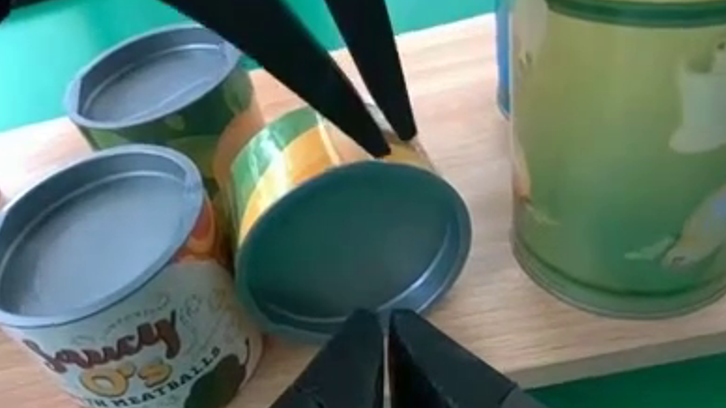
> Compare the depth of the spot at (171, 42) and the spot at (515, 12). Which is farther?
spot at (171, 42)
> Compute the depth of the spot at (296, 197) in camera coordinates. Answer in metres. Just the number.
0.144
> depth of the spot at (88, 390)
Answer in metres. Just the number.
0.149
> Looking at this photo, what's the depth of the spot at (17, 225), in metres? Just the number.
0.163
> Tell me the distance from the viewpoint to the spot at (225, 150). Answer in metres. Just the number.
0.206
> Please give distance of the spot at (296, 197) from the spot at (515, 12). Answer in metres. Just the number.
0.064
